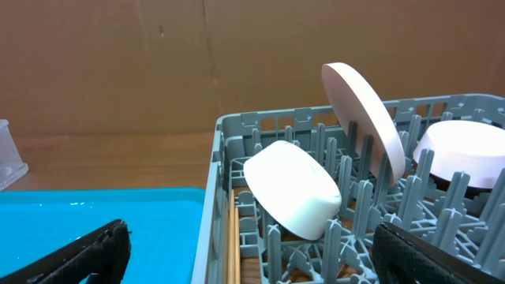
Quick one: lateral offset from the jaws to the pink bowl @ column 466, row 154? 26.4cm to the right.
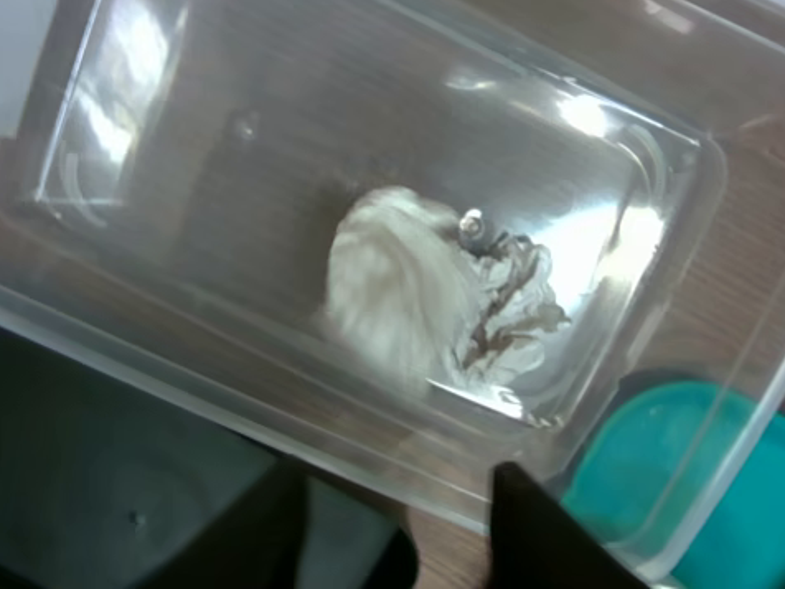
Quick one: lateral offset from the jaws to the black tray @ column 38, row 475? 19.7cm to the left.
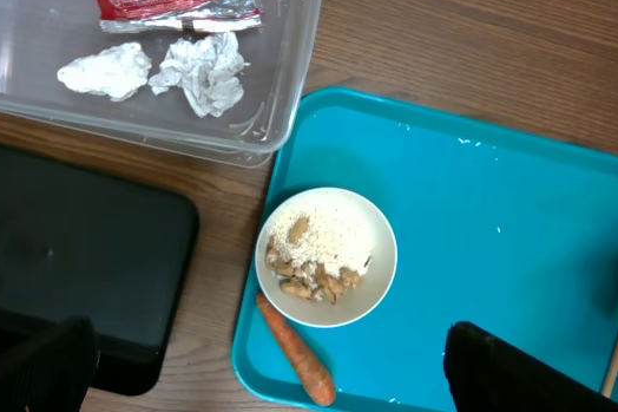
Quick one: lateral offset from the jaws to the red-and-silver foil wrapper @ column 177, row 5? 7.4cm to the left.
